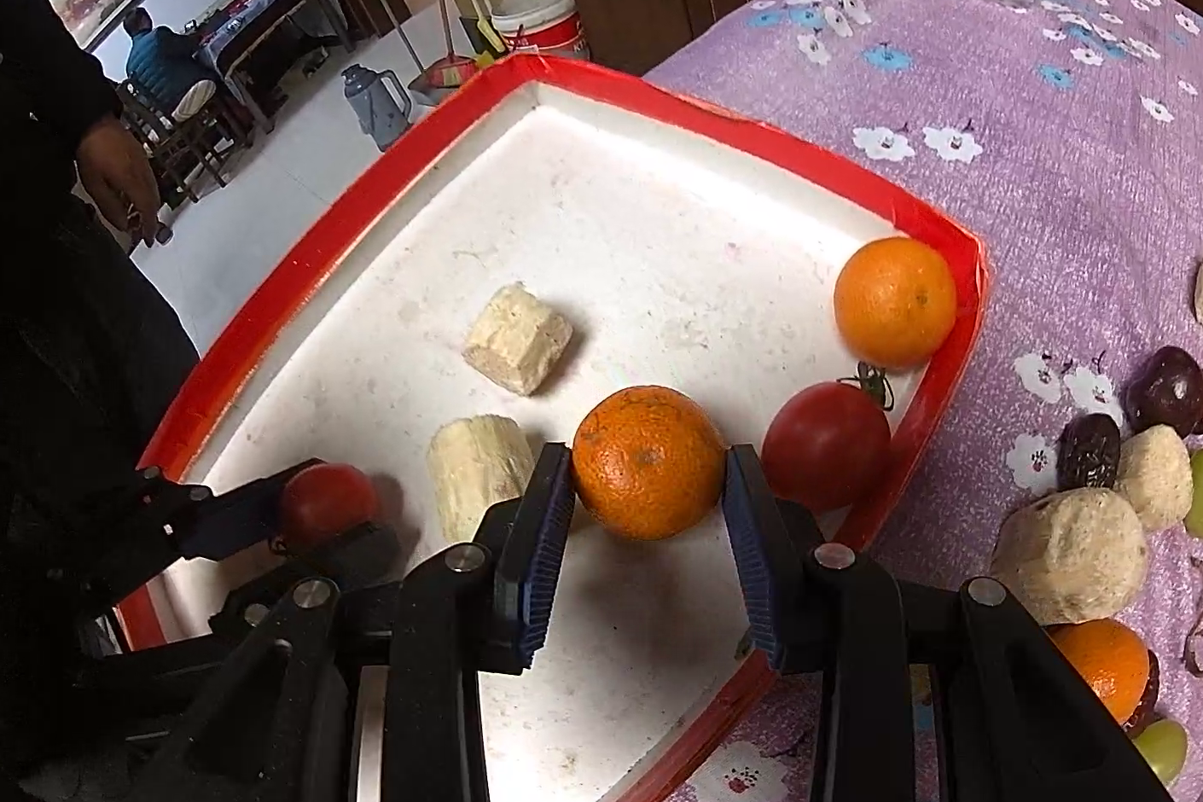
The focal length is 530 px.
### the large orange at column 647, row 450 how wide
roughly 33 millimeters

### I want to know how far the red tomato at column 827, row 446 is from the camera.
roughly 108 millimeters

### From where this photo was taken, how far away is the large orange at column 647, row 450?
roughly 109 millimeters

